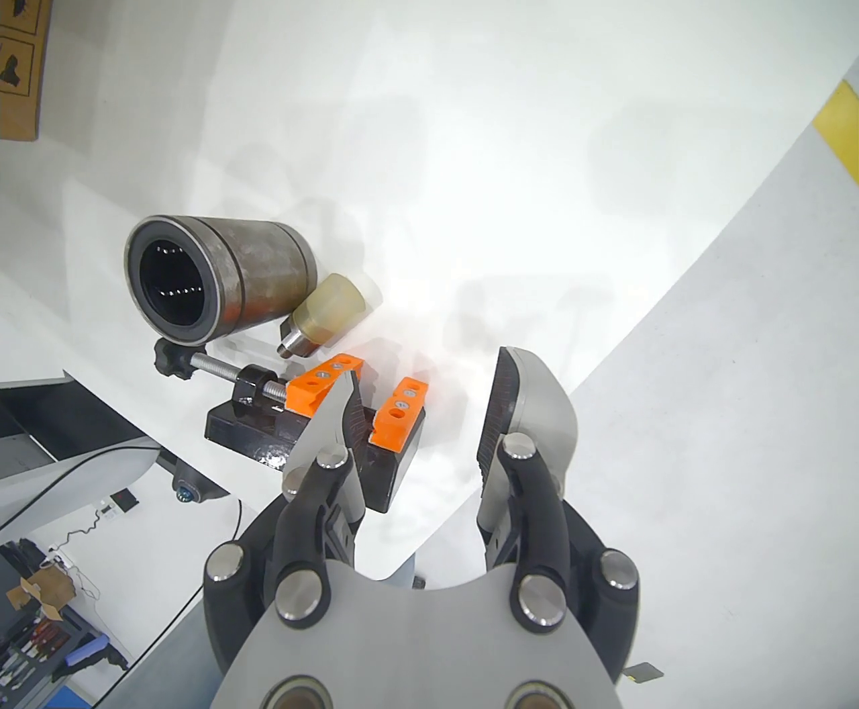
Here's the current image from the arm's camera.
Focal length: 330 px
1. gripper aperture needed for the grey steel cylinder (inches)? Leave out the unit.
1.9
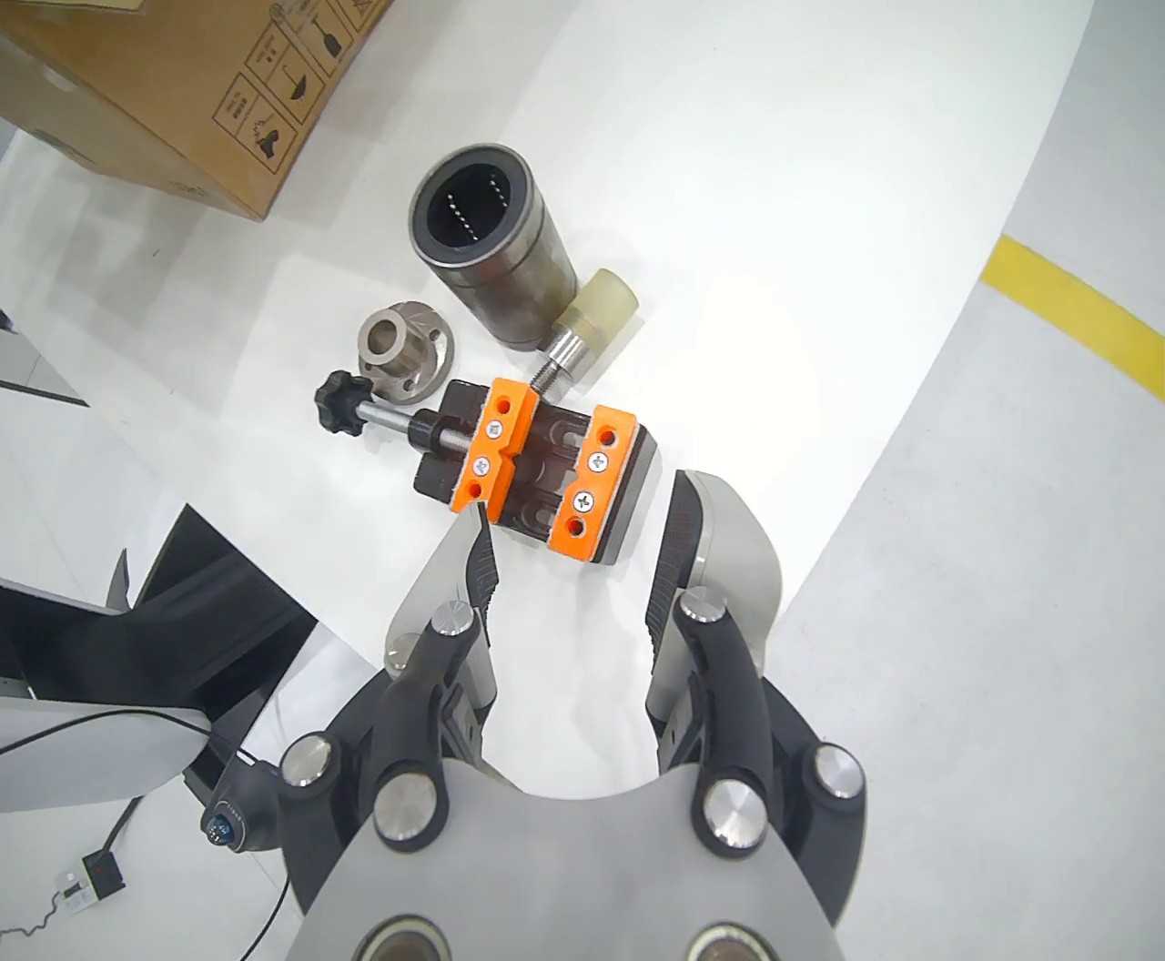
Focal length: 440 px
2. gripper aperture needed for the cylinder seen at column 479, row 218 (inches)? Leave out the unit.
1.9
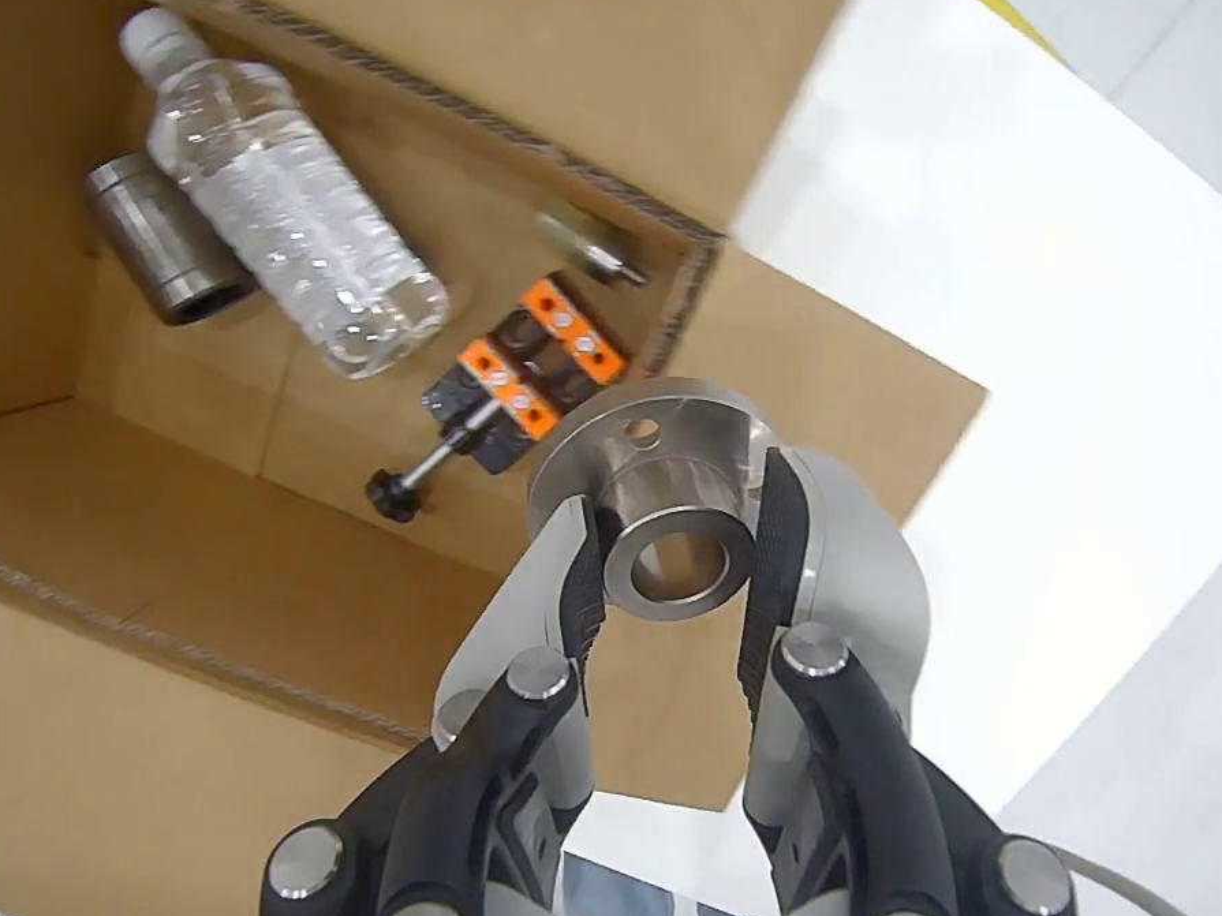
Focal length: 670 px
3. gripper aperture needed for the bottle (inches)? Leave out the unit.
2.6
